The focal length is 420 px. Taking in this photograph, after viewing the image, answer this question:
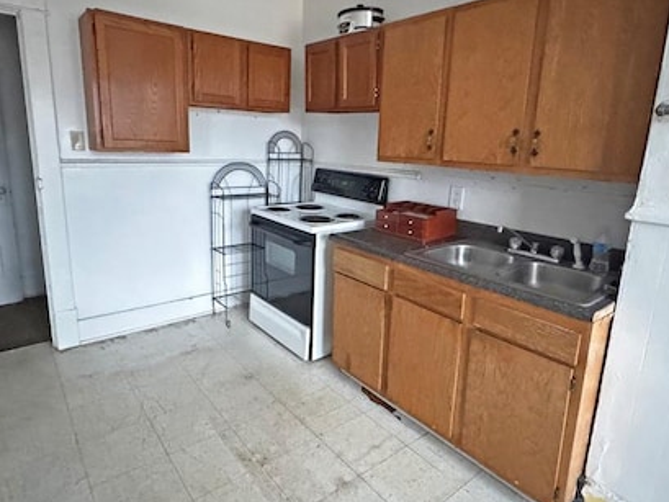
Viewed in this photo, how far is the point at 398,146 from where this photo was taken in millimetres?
2290

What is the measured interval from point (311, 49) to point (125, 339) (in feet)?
7.89

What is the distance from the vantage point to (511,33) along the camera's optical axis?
5.67 feet

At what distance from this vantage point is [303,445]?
80.1 inches

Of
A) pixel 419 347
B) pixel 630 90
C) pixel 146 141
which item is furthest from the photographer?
pixel 146 141

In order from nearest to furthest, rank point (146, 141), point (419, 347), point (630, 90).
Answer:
1. point (630, 90)
2. point (419, 347)
3. point (146, 141)

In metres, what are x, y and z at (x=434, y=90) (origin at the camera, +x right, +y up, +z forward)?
(0.50, 0.81, 2.06)

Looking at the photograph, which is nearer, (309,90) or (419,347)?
(419,347)

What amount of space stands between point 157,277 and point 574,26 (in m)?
2.91

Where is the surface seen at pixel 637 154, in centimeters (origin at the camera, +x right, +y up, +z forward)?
(106, 34, 143)

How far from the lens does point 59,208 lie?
8.61ft

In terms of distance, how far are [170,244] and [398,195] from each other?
1712 mm

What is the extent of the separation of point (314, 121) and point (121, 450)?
8.43ft

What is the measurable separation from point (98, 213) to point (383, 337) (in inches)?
79.8

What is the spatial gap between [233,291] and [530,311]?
255 cm

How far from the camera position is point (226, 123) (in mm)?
3164

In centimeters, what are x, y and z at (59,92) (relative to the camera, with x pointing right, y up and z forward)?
(-164, 96, 249)

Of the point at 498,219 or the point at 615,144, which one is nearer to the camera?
the point at 615,144

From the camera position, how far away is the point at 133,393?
2.39m

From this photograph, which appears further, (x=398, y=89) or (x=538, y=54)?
(x=398, y=89)

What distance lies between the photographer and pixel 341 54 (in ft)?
8.54

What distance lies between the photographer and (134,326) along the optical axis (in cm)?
309

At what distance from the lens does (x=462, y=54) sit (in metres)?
1.91
